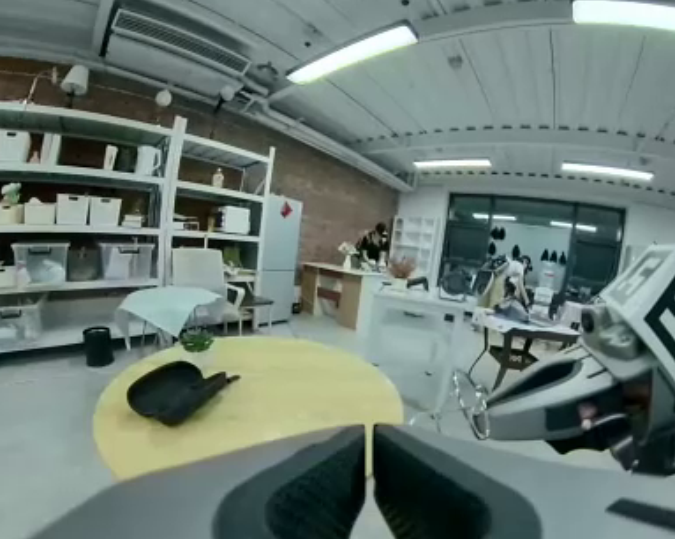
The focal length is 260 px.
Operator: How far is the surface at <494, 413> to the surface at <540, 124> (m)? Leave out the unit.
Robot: 3.726
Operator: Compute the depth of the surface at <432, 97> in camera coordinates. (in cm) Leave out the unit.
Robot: 264.2
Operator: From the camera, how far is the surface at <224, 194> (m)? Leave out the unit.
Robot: 2.419
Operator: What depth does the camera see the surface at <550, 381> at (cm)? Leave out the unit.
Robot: 16.6
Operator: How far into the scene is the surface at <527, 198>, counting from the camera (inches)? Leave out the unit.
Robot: 165.7
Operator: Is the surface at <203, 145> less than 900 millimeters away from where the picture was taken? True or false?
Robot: False
